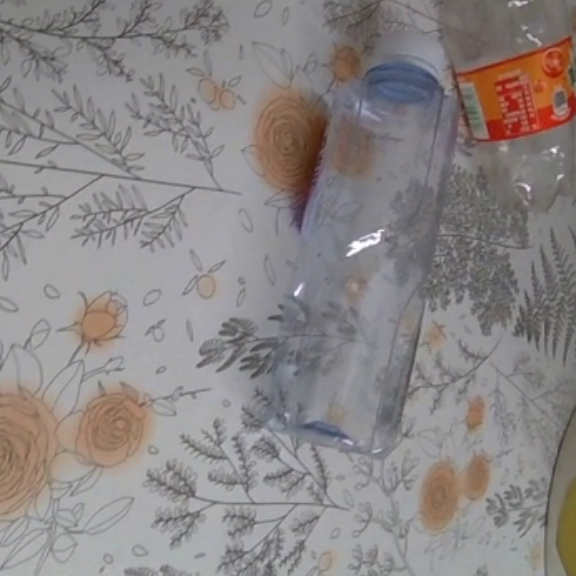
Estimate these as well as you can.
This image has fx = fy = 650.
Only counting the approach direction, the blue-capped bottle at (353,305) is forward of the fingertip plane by fifteen centimetres.
